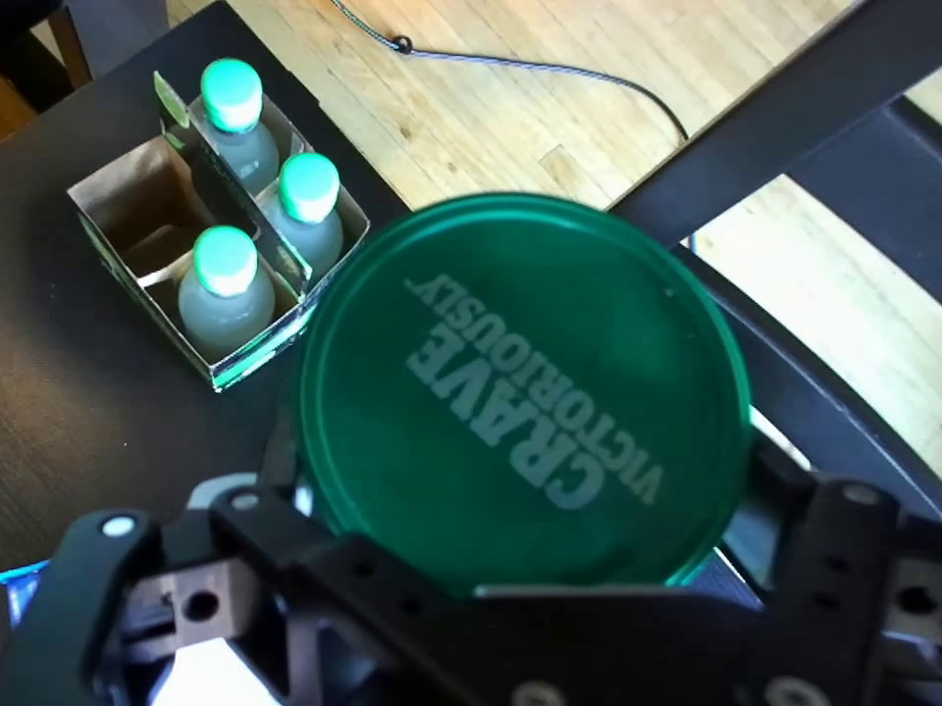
Prompt: Camera distance of the green lid @ 307,175?
Response: Looks like 0.307 m.

Prompt: I'm curious how wide the green lid @ 307,175 is.
Response: I'd say 0.026 m.

